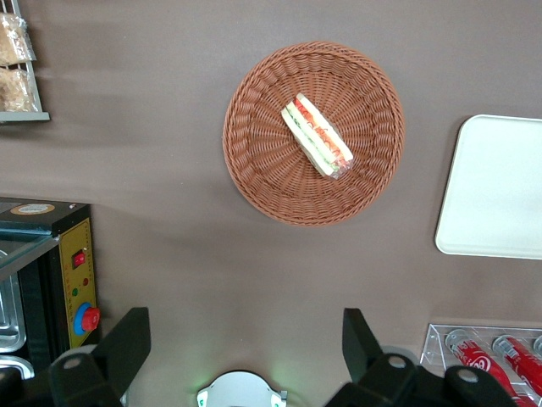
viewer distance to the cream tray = 0.61 m
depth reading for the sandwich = 0.49 m
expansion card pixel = Not visible
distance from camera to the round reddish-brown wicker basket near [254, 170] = 0.58 m
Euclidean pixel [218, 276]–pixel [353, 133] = 0.38 m
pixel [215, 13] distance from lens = 0.52 m
